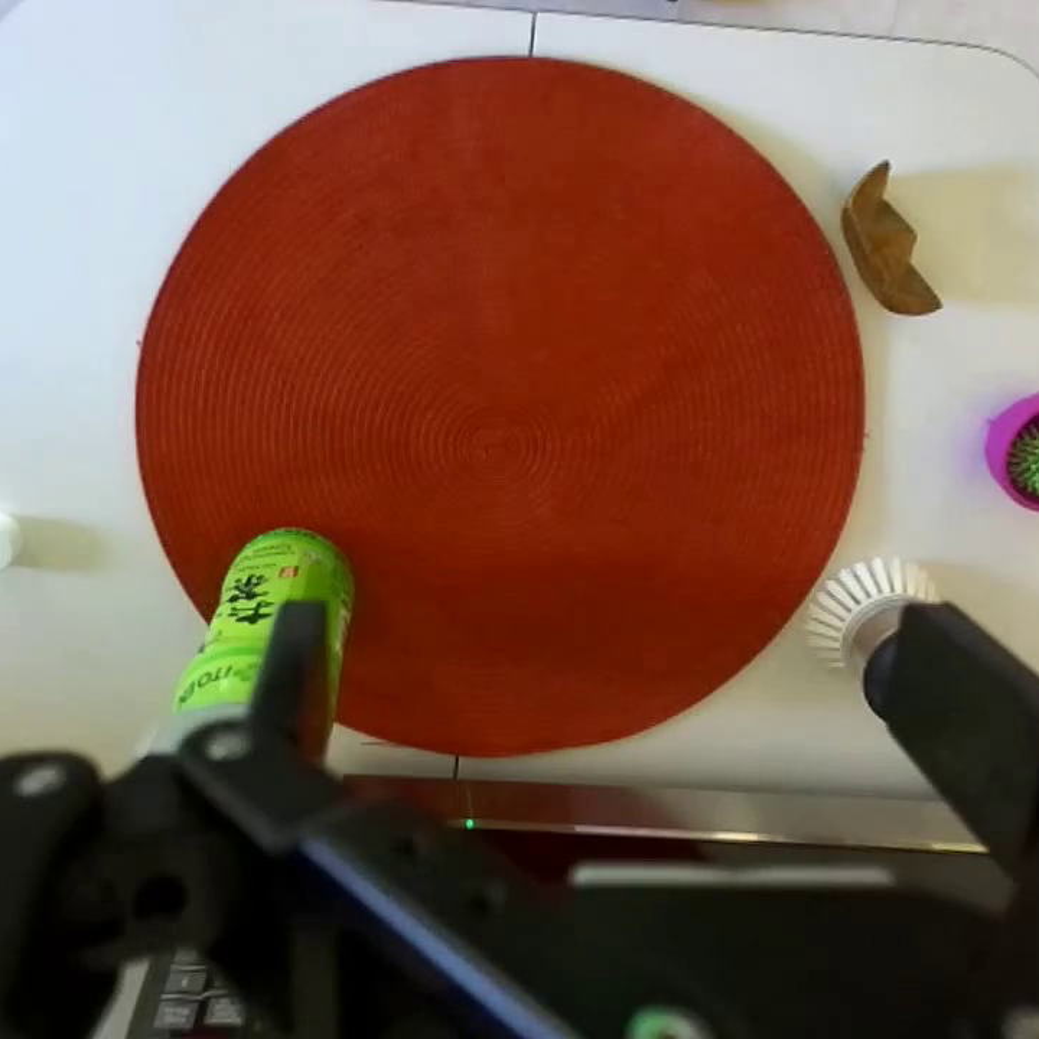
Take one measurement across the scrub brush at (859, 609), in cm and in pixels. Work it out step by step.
True span ≈ 6.7 cm
Endpoints: (817, 650), (909, 562)
Apparent span = √((909 - 817)² + (650 - 562)²) = 127 px
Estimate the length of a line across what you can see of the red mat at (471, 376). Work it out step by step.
True span ≈ 37.3 cm
Endpoints: (223, 186), (788, 619)
Apparent span = √((788 - 223)² + (619 - 186)²) = 712 px
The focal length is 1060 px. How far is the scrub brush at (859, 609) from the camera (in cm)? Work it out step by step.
Depth = focal length × true span / apparent span = 1060 × 6.7 / 127 = 55.9 cm
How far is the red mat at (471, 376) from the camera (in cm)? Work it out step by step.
Depth = focal length × true span / apparent span = 1060 × 37.3 / 712 = 55.5 cm
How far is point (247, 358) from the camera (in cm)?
53.8
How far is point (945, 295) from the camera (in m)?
0.526
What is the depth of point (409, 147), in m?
0.502
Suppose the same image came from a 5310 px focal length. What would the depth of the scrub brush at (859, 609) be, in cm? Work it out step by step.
Depth = focal length × true span / apparent span = 5310 × 6.7 / 127 = 280.1 cm
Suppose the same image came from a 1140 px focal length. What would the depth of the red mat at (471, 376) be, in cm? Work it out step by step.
Depth = focal length × true span / apparent span = 1140 × 37.3 / 712 = 59.7 cm
